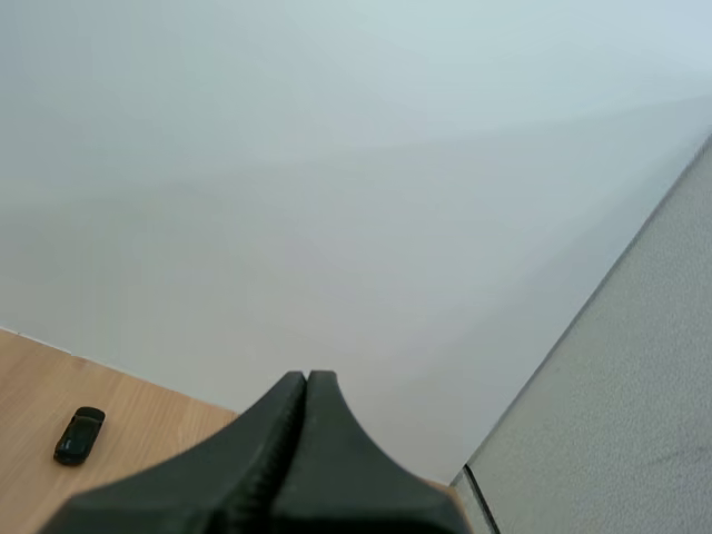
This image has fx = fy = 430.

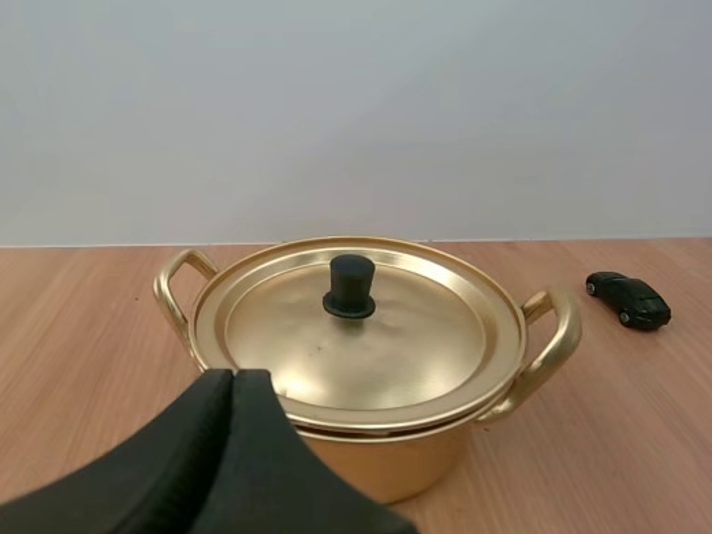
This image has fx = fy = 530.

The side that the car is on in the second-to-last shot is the left.
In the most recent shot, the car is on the right.
